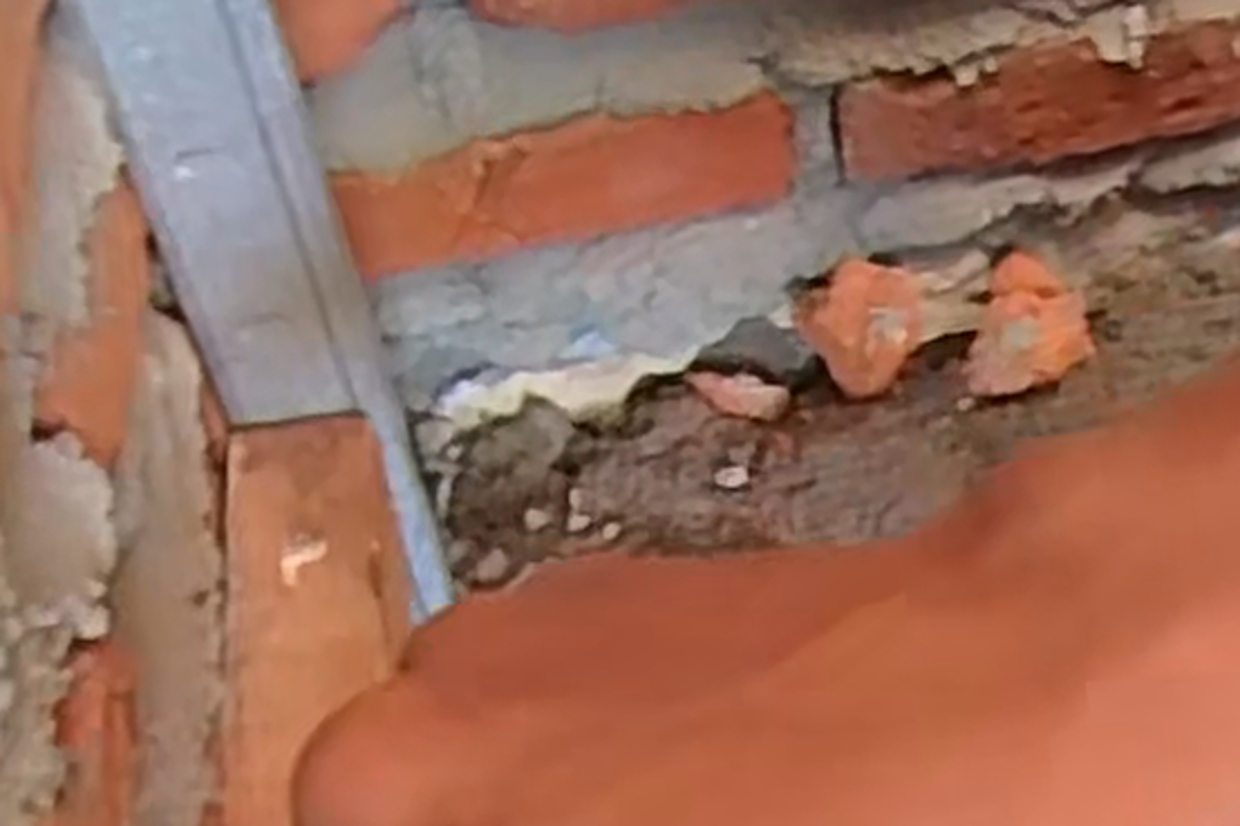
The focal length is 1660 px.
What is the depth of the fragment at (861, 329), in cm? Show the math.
Endpoints: (861, 258), (861, 400)
Real size ~ 5.0 cm
Size in the image = 400 - 258 = 142 px
Depth = focal length * real size / size in the image = 1660 * 5.0 / 142 = 58.5 cm
